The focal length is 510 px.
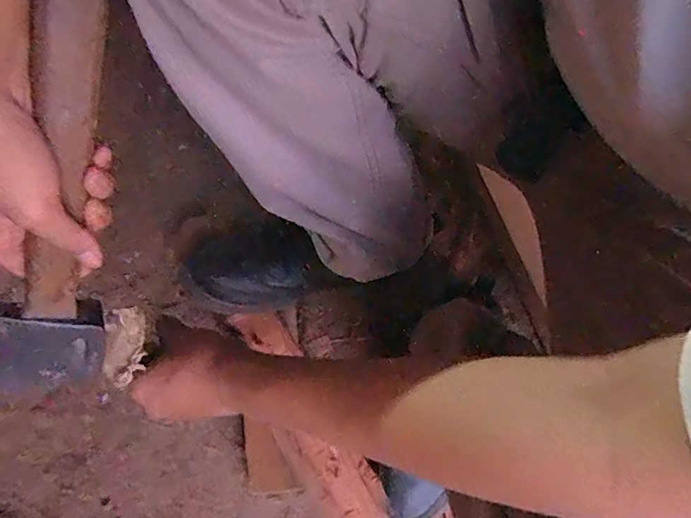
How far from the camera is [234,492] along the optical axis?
614mm

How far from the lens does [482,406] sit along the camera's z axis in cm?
24.7

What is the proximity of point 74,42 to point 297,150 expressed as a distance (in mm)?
184

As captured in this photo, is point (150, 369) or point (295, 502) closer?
point (150, 369)

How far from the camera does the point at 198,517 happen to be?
1.995ft

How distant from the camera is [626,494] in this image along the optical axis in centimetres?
19.1

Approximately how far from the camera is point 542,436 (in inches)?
8.74

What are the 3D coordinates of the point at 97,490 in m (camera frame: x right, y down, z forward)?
(-0.309, 0.289, 0.620)

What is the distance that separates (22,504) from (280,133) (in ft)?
1.878

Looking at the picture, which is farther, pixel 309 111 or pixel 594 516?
pixel 309 111

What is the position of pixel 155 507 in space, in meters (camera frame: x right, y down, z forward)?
(-0.234, 0.305, 0.615)

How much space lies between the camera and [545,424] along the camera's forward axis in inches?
8.83

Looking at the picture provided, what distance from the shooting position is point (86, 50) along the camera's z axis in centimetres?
27.6

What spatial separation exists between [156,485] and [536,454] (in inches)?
21.69

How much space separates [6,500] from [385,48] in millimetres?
684

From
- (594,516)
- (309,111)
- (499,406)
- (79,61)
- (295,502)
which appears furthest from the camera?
(295,502)

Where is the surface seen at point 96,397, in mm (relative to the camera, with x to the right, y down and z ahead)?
(-324, 180, 647)

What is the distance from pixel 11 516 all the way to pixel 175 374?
41.9 centimetres

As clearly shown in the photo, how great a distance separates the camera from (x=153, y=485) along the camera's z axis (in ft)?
2.045

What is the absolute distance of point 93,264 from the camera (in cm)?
32.0

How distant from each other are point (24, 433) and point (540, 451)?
2.153 ft

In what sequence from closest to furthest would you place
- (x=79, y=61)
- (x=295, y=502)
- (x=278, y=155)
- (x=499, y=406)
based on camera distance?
(x=499, y=406) < (x=79, y=61) < (x=278, y=155) < (x=295, y=502)

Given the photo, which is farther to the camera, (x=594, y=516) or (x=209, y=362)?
(x=209, y=362)
